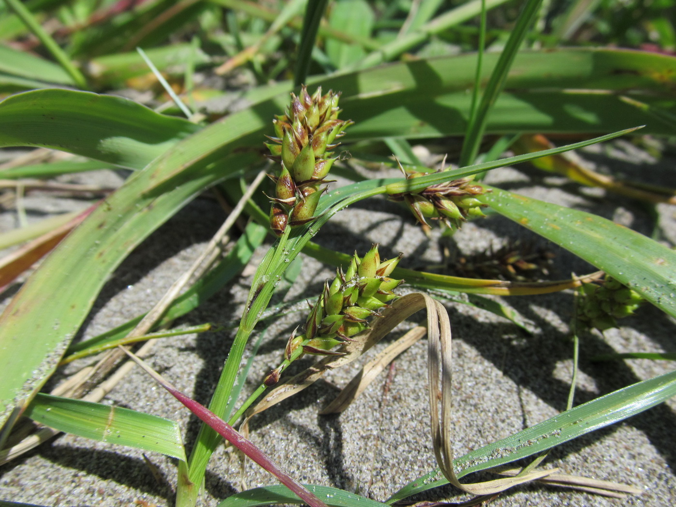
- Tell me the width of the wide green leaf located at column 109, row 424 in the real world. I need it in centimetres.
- 0.5 centimetres
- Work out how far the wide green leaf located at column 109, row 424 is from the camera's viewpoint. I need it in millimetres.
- 73 millimetres
